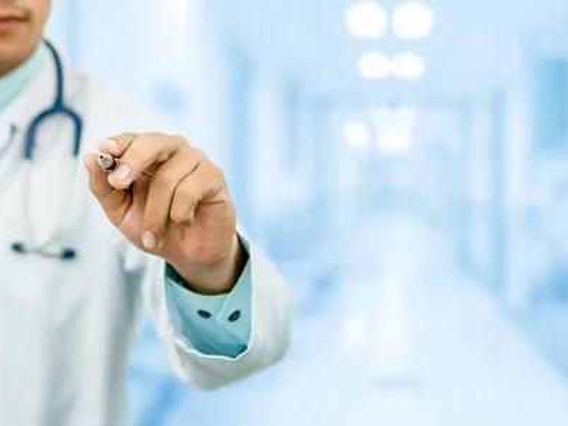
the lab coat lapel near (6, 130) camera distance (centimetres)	137.7
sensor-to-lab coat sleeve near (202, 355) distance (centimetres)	119.3
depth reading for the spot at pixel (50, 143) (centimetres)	138.0
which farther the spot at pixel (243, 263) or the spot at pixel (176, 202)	spot at pixel (243, 263)
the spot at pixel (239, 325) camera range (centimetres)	119.5
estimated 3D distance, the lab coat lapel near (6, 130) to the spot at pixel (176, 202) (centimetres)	40.5
